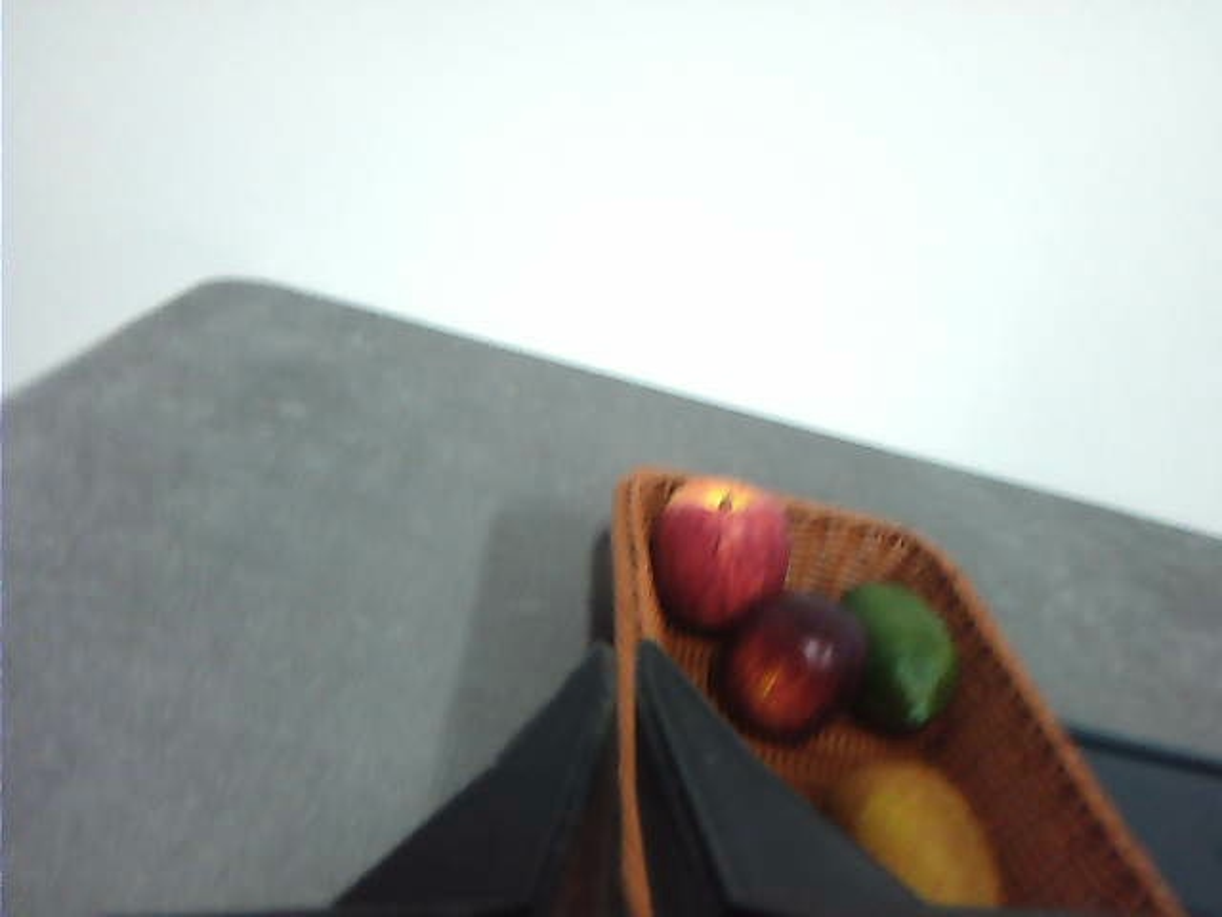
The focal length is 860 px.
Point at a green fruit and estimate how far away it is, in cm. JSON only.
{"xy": [902, 656], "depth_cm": 39.6}
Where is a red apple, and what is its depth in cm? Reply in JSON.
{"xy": [724, 551], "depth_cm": 41.3}
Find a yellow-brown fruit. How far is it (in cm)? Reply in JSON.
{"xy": [921, 831], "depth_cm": 30.0}
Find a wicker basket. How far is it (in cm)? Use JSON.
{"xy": [993, 709], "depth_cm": 39.3}
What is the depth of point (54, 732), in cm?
30.2
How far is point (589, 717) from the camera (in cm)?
9.9
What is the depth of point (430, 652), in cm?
39.3
